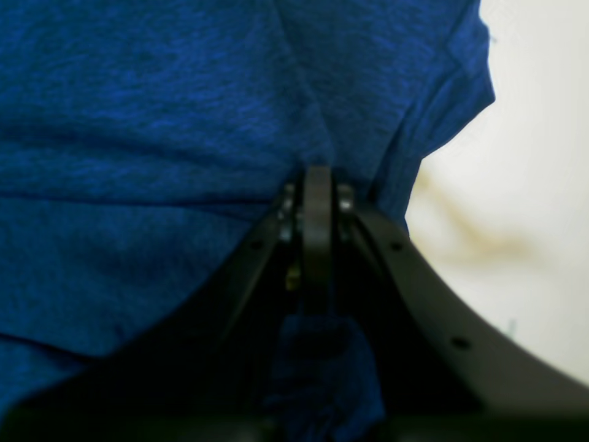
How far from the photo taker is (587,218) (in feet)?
0.45

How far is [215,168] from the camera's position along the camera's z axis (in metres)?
0.12

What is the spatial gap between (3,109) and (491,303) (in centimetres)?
19.9

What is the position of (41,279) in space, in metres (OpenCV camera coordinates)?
(-0.089, 0.021, 0.127)

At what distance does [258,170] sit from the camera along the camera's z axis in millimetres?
119

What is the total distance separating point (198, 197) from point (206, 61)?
0.147ft

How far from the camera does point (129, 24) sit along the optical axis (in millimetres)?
108

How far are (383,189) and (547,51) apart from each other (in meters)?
0.08

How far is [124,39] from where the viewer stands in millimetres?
109

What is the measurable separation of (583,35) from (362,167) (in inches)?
3.92

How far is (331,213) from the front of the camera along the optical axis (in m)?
0.10

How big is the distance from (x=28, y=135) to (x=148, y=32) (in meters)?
0.05

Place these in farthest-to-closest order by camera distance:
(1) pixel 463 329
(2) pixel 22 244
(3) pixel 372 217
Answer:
(2) pixel 22 244 > (3) pixel 372 217 > (1) pixel 463 329

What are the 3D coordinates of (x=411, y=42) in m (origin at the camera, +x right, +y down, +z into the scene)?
(0.039, -0.059, 0.107)

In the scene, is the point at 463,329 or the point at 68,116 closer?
the point at 463,329

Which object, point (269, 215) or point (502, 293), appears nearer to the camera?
point (269, 215)

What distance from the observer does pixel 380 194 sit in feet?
0.39

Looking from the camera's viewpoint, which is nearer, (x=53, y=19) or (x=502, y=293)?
(x=53, y=19)

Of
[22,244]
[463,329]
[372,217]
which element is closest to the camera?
[463,329]

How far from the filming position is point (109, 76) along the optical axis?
0.365ft

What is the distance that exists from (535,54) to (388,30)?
0.203 feet

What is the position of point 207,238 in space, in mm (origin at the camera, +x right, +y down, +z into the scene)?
(-31, 6, 124)

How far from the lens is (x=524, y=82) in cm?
12.2
